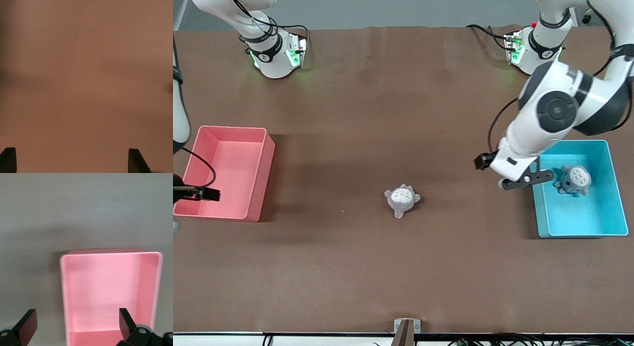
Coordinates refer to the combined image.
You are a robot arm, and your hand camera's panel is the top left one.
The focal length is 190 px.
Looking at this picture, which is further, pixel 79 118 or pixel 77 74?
pixel 79 118

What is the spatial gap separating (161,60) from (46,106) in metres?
0.245

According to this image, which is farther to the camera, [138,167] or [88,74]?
[88,74]

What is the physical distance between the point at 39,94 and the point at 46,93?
1.6 centimetres

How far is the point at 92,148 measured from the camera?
1.375ft

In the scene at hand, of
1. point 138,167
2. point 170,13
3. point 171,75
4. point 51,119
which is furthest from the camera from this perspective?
point 51,119

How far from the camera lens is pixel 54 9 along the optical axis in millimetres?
343

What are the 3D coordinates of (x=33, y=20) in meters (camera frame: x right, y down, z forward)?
(-0.097, -0.122, 0.349)

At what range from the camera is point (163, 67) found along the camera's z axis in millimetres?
370

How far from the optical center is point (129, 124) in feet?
1.323

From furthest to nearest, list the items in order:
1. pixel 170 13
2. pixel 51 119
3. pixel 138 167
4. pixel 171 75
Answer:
pixel 51 119 > pixel 171 75 > pixel 170 13 > pixel 138 167

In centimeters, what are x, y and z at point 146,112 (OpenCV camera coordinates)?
(12.4, 5.5, 39.6)

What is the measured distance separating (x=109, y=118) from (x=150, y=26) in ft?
0.644

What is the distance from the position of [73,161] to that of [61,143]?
0.052 metres

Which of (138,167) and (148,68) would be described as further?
(148,68)

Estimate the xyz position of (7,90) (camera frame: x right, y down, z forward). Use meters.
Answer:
(-0.161, 0.008, 0.385)

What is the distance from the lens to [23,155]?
1.398ft

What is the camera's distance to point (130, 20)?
34.7 centimetres

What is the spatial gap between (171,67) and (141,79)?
0.061 meters

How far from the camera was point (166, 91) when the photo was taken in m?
0.383

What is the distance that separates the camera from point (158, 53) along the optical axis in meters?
0.363

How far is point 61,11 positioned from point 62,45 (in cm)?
6.0

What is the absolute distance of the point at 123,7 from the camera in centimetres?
34.2
